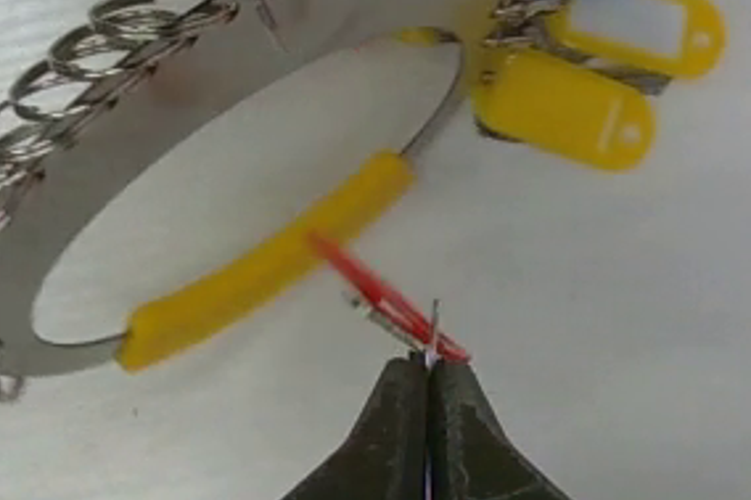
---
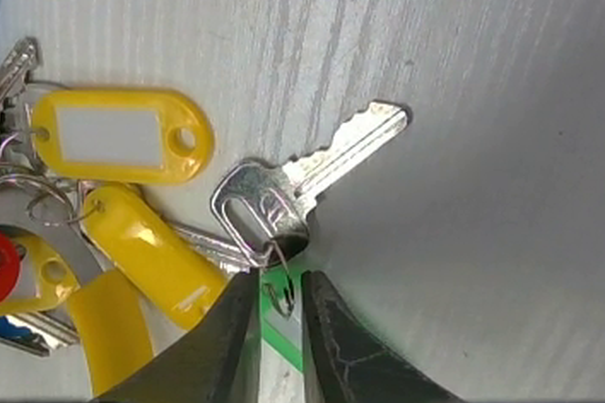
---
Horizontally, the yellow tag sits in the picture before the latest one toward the right.
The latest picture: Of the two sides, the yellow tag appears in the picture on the left.
